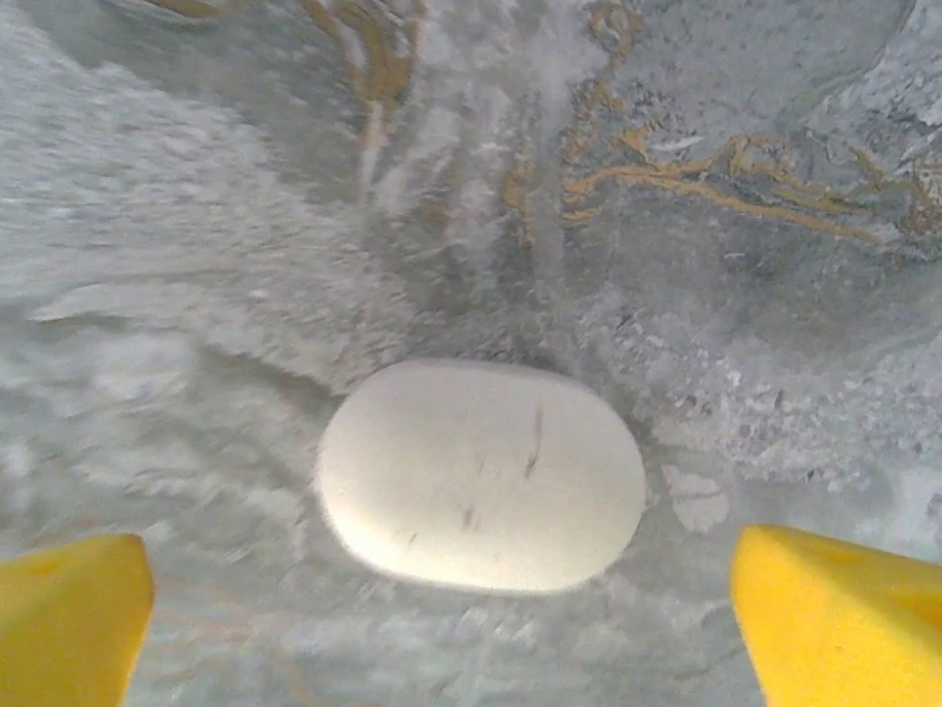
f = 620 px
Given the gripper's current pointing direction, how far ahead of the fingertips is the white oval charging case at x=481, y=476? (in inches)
~0.7 in
